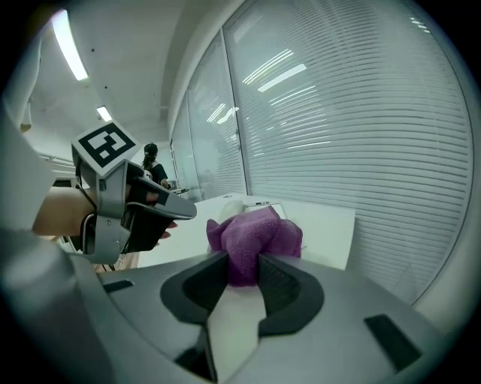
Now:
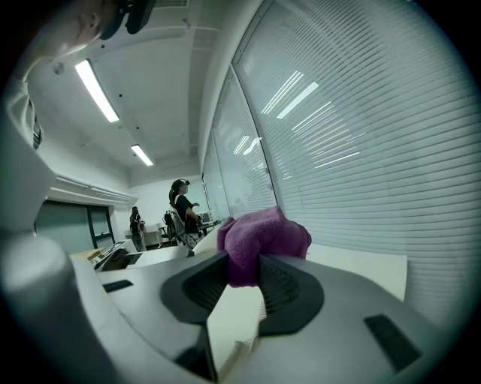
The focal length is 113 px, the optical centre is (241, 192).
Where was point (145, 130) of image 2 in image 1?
[113, 89]
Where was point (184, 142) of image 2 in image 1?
[155, 104]
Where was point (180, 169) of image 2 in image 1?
[147, 134]
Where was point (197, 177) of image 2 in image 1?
[165, 143]
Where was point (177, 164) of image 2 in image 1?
[144, 129]
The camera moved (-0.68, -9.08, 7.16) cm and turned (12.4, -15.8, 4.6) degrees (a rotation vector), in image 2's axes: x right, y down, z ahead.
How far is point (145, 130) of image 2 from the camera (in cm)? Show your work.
In image 1: (113, 89)
Lens distortion: too large to triangulate
Estimated depth ≈ 229.8 cm
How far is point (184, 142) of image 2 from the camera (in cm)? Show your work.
In image 1: (155, 104)
Lens distortion: too large to triangulate
Estimated depth ≈ 348.3 cm
